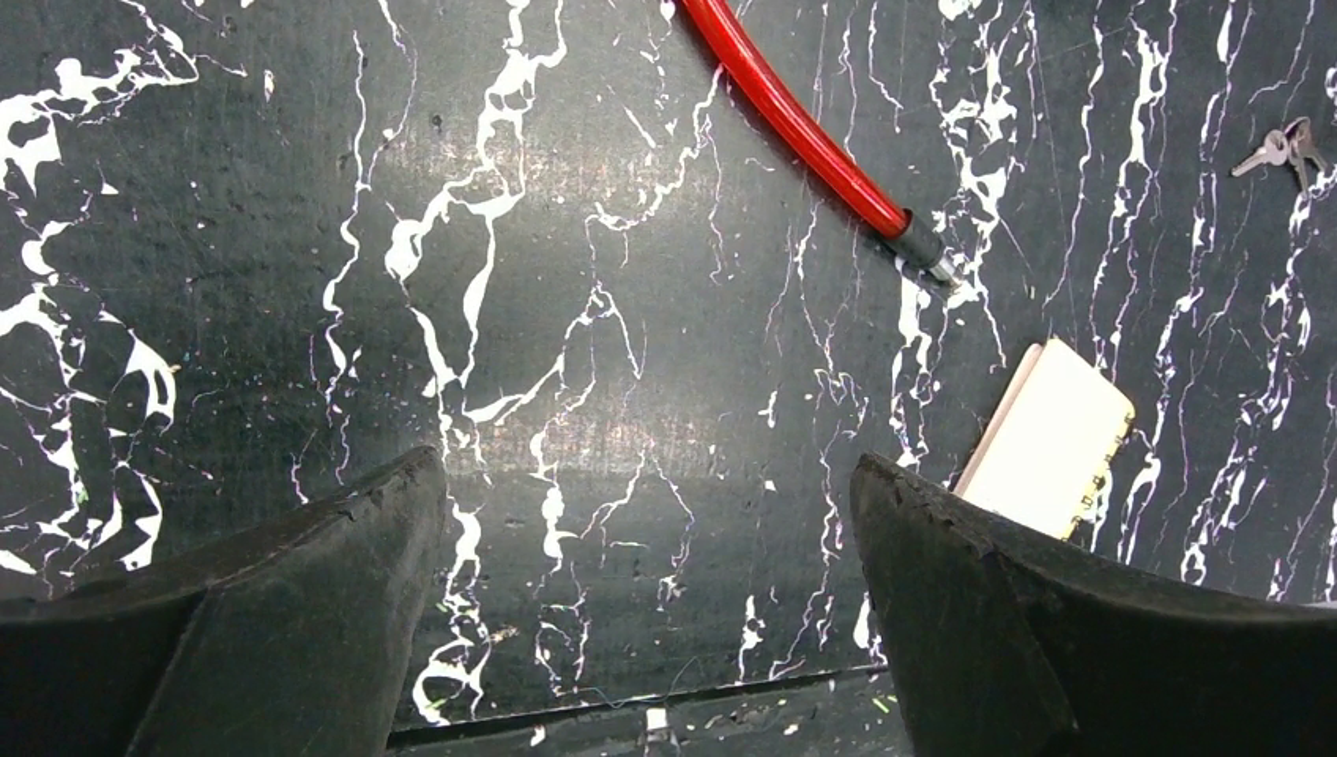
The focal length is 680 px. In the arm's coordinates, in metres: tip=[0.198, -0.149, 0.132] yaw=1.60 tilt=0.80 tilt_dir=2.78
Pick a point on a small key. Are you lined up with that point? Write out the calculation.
Small key: at (1274, 153)
Spot straight below the gripper: (535, 387)
Offset right in the image ≈ 0.421 m
Offset up in the image ≈ 0.114 m
Image right, in the arm's axes = (cos(yaw), sin(yaw)) = (cos(1.60), sin(1.60)) = (-0.029, 1.000)
Image up, in the arm's axes = (-sin(yaw), cos(yaw)) = (-1.000, -0.029)
Move = offset right × image right + offset up × image up = 0.421 × (-0.029, 1.000) + 0.114 × (-1.000, -0.029) = (-0.126, 0.418) m
Target = tip + move = (0.198, -0.149) + (-0.126, 0.418) = (0.072, 0.269) m
Distance to move = √((-0.126)² + 0.418²) = 0.437 m
Lined up (within 0.02 m)? 0.437 ≥ 0.02, so no
